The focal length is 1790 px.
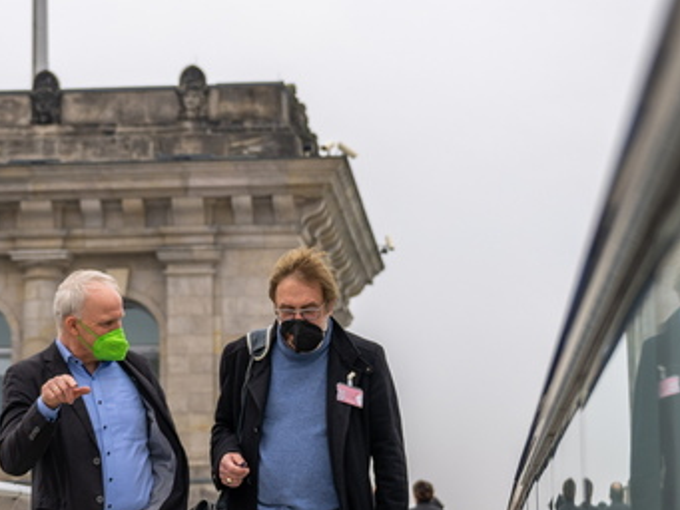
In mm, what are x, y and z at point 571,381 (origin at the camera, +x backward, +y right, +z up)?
(-3876, 503, -275)

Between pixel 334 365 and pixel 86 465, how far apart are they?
893 mm

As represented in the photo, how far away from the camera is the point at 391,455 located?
590cm

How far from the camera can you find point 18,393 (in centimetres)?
611

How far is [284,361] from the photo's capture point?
6.05m

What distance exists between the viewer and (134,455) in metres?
6.15

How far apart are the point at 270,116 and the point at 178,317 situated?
420cm

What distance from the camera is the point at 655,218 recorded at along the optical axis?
1.90 metres

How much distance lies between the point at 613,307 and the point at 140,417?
3844 millimetres

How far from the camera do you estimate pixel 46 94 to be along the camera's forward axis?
33.7 meters

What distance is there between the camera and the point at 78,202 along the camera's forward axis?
32.9 metres

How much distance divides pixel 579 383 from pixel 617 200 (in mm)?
1645

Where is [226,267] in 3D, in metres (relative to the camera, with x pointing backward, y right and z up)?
(-32.29, -2.05, -0.24)

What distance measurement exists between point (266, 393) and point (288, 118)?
2764 centimetres

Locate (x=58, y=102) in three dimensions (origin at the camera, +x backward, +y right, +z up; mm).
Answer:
(-33890, -5296, 2869)

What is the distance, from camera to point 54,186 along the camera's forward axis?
107 feet

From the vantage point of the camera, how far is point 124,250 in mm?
32791
